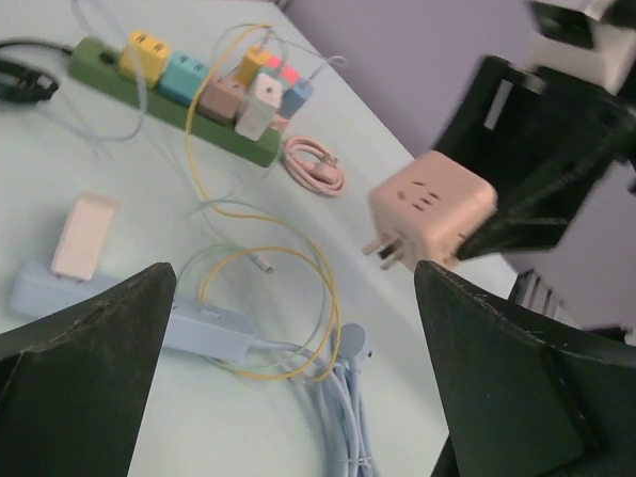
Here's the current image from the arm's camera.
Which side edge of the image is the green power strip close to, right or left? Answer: left
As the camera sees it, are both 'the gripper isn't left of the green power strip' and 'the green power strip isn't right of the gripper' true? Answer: yes
